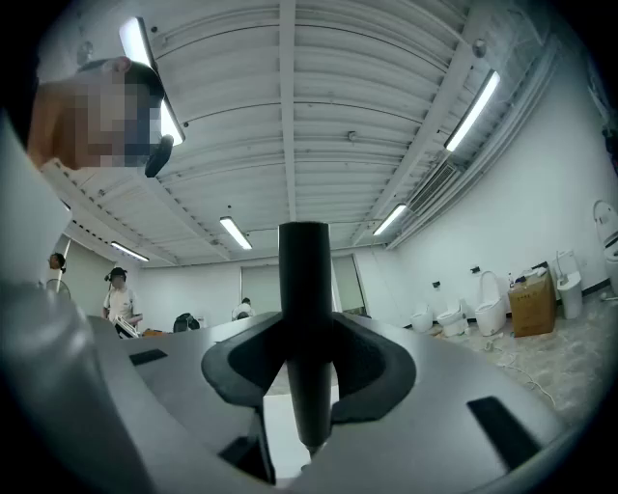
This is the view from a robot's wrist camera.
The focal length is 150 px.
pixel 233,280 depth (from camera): 395.6 cm
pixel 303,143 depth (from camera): 159.6 cm
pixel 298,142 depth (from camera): 157.2 cm
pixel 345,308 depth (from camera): 389.8 cm
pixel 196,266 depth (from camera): 401.4 cm
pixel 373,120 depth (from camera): 135.7 cm
